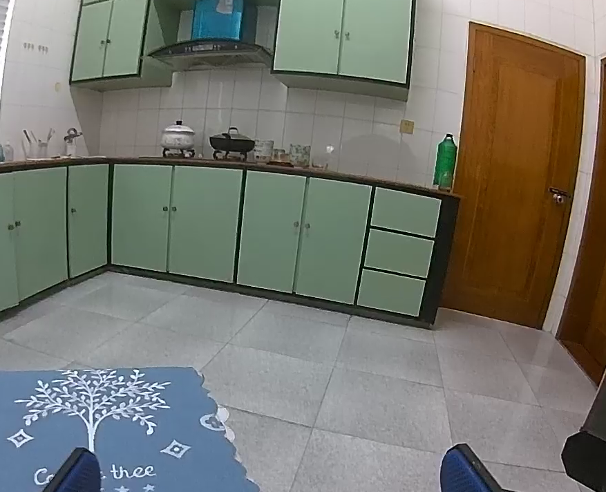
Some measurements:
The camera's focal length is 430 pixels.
lens-to-pixel <211, 477> distance:
0.38 metres.
lens-to-pixel <422, 162> distance:
2.68 metres.
lens-to-pixel <280, 267> distance:
2.44 metres.
lens-to-pixel <473, 103> distance:
2.54 metres.
